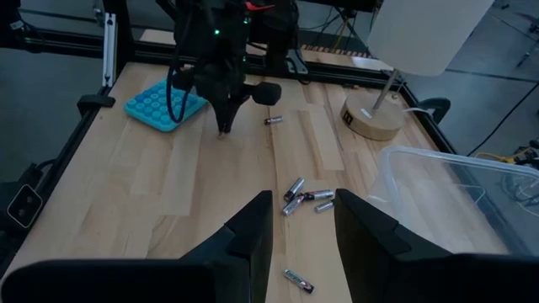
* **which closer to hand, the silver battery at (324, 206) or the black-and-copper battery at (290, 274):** the black-and-copper battery
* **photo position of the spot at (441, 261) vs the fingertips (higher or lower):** lower
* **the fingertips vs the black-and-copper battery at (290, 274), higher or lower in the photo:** higher
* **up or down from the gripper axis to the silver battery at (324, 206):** down
